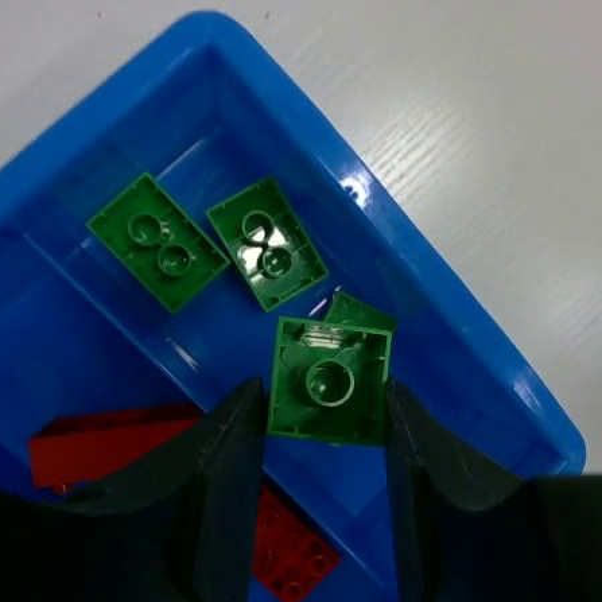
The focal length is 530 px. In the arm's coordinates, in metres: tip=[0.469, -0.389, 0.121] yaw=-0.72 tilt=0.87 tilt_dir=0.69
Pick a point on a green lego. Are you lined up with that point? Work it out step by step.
Green lego: at (330, 373)
Where the gripper would land if lowered vertically: (324, 389)
Offset right in the image ≈ 0.000 m
Offset up in the image ≈ 0.006 m
Image right, in the arm's axes = (cos(yaw), sin(yaw)) = (cos(-0.72), sin(-0.72)) = (0.752, -0.659)
Image up, in the arm's axes = (-sin(yaw), cos(yaw)) = (0.659, 0.752)
Move = offset right × image right + offset up × image up = 0.000 × (0.752, -0.659) + 0.006 × (0.659, 0.752) = (0.004, 0.005) m
Goal = tip + move = (0.469, -0.389) + (0.004, 0.005) = (0.473, -0.384) m
Distance to move = √(0.004² + 0.005²) = 0.006 m
Lined up (within 0.02 m)? 0.006 < 0.02, so yes
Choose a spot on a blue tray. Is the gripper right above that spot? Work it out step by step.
Blue tray: at (37, 329)
Where the gripper would land if lowered vertically: (324, 389)
Offset right in the image ≈ -0.107 m
Offset up in the image ≈ 0.016 m
Image right, in the arm's axes = (cos(yaw), sin(yaw)) = (cos(-0.72), sin(-0.72)) = (0.752, -0.659)
Image up, in the arm's axes = (-sin(yaw), cos(yaw)) = (0.659, 0.752)
Move = offset right × image right + offset up × image up = -0.107 × (0.752, -0.659) + 0.016 × (0.659, 0.752) = (-0.070, 0.083) m
Goal = tip + move = (0.469, -0.389) + (-0.070, 0.083) = (0.399, -0.306) m
Distance to move = √((-0.070)² + 0.083²) = 0.109 m
Lined up (within 0.02 m)? 0.109 ≥ 0.02, so no
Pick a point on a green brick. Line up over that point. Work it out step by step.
Green brick: at (144, 228)
Where the gripper would land if lowered vertically: (324, 389)
Offset right in the image ≈ -0.060 m
Offset up in the image ≈ 0.056 m
Image right, in the arm's axes = (cos(yaw), sin(yaw)) = (cos(-0.72), sin(-0.72)) = (0.752, -0.659)
Image up, in the arm's axes = (-sin(yaw), cos(yaw)) = (0.659, 0.752)
Move = offset right × image right + offset up × image up = -0.060 × (0.752, -0.659) + 0.056 × (0.659, 0.752) = (-0.008, 0.082) m
Goal = tip + move = (0.469, -0.389) + (-0.008, 0.082) = (0.461, -0.307) m
Distance to move = √((-0.008)² + 0.082²) = 0.082 m
Lined up before the move (within 0.02 m)? 0.082 ≥ 0.02, so no
